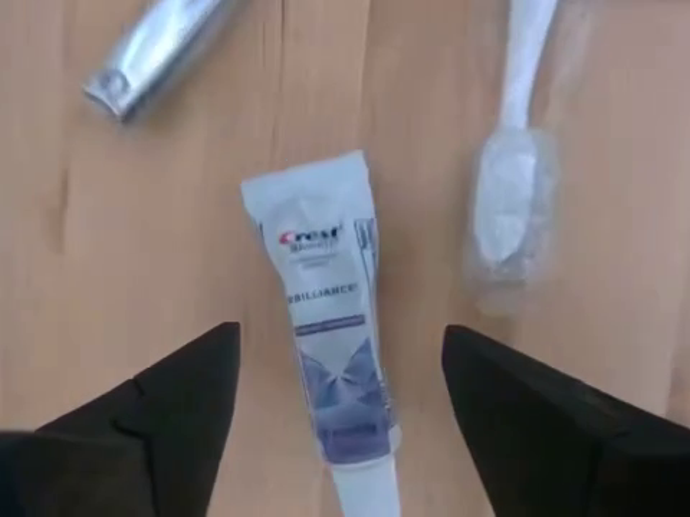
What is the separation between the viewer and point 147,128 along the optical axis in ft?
0.454

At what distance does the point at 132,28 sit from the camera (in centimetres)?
13.7

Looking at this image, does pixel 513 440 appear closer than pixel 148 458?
No

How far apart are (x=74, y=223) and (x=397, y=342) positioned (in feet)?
0.351

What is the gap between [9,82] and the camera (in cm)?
14.1

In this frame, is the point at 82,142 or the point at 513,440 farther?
the point at 82,142

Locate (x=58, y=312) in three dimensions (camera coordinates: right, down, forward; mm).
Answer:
(-93, 17, 143)

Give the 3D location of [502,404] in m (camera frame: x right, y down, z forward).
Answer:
(0.027, 0.025, 0.082)

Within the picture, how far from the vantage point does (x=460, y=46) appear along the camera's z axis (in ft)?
0.432

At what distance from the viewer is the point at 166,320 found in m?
0.140

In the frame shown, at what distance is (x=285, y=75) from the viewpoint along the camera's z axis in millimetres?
135

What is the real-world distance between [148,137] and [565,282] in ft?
0.421

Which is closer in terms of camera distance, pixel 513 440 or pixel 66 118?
pixel 513 440

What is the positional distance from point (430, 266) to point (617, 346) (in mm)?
55

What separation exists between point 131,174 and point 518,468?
0.128 m

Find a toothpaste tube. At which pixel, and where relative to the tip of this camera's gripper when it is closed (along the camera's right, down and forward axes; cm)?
[329,341], offset (-0.5, 0.1, 0.6)

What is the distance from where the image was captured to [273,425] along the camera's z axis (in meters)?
0.140

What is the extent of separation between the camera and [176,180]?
0.454 feet
